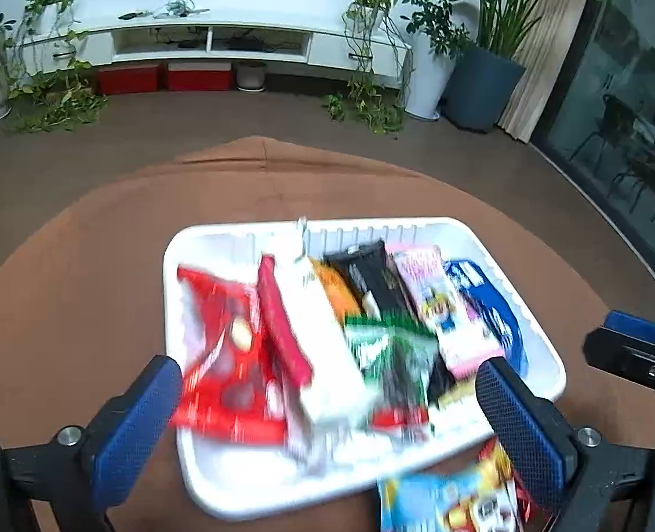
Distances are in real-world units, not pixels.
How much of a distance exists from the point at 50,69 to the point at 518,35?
2764mm

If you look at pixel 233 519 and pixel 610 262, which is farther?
pixel 610 262

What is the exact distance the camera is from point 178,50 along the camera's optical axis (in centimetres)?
162.0

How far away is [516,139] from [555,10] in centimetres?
115.4

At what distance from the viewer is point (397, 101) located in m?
2.188

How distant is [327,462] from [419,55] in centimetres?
231.9

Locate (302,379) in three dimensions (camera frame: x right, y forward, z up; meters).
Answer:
(-0.014, 0.186, -0.061)

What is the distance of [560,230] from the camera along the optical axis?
1621mm

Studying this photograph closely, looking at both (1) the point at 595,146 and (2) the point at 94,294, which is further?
(1) the point at 595,146

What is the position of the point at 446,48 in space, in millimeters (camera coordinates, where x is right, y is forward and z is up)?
(729, 1827, 1341)

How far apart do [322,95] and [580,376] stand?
2163 mm

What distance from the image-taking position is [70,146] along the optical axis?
1220mm

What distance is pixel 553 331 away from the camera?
1.092ft

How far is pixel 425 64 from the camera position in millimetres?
1930

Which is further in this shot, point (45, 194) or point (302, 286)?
point (45, 194)

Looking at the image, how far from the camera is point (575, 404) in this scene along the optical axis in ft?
0.870

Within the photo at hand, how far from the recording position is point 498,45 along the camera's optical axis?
1826 millimetres

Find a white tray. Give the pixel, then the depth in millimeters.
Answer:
(235,501), 141 millimeters
